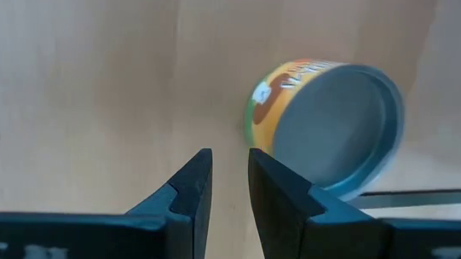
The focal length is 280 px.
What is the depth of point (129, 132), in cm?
12.9
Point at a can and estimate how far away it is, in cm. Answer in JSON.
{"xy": [324, 121], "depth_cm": 13.0}
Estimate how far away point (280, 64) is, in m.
0.14
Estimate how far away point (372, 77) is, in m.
0.12
